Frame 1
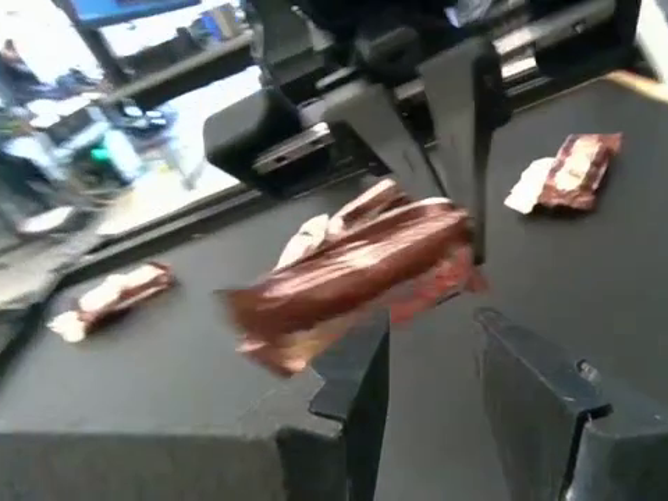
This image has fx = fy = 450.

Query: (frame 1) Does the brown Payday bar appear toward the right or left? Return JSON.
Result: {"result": "left"}
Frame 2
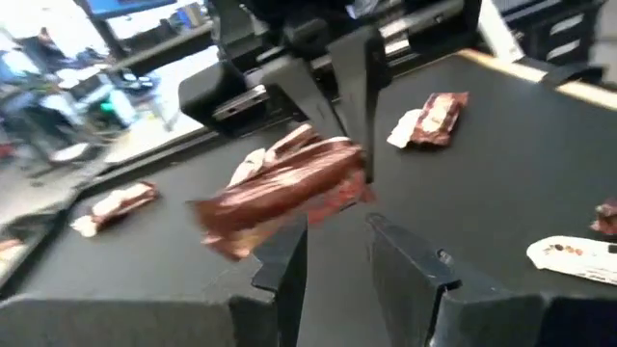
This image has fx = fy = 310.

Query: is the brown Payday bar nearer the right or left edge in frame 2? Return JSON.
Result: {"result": "left"}
